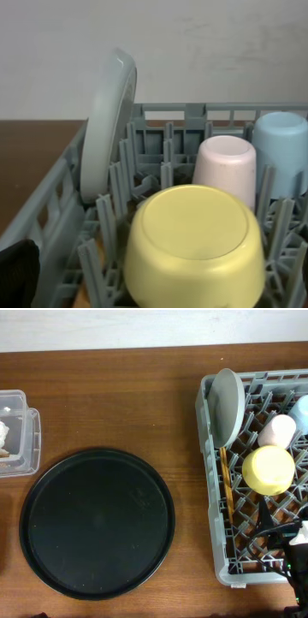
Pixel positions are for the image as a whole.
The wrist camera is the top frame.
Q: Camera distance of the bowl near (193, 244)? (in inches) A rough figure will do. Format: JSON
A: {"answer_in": 7}
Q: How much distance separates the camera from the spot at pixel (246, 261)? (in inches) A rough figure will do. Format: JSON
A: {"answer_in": 7}
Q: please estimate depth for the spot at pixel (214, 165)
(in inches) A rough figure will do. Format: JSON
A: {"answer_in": 10}
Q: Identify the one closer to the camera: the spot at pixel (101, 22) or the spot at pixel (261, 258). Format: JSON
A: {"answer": "spot at pixel (261, 258)"}
